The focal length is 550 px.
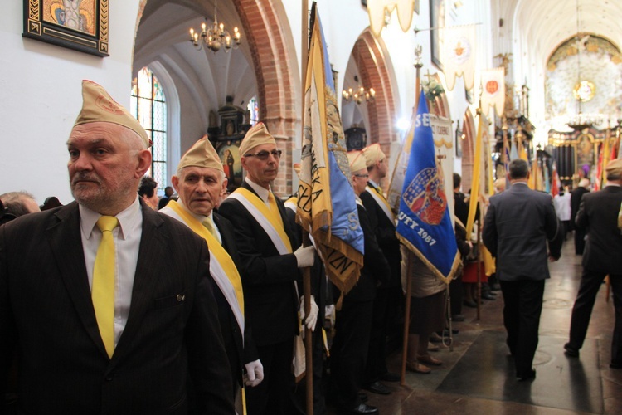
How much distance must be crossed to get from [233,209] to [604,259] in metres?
3.55

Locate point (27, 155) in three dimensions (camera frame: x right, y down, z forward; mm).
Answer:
(-2198, -402, 4289)

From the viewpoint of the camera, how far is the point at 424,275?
4.75 m

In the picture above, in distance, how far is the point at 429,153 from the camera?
4.82m

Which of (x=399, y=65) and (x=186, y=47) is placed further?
(x=186, y=47)

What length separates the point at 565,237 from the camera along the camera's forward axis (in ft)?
59.8

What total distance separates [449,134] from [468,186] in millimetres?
15496

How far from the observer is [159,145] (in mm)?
17031

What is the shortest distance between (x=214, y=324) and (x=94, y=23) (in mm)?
3903

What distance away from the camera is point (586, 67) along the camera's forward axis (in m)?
38.5

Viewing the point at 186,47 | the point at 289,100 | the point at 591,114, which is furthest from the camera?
the point at 591,114

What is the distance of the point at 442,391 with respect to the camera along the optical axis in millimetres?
4246

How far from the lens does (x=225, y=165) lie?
1595 centimetres

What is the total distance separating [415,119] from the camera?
5.02 m

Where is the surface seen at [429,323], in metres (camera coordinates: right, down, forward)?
(1.02, 1.00, 4.76)

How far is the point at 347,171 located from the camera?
11.0 ft

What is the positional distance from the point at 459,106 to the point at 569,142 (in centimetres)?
2417

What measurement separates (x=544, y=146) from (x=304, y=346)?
37.4 meters

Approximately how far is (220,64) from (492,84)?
29.2 feet

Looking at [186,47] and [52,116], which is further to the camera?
[186,47]

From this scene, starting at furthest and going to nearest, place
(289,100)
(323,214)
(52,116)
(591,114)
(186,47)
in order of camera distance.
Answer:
(591,114), (186,47), (289,100), (52,116), (323,214)

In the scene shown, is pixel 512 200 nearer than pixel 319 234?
No

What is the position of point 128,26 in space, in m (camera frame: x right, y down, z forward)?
(-1.71, -1.70, 5.21)
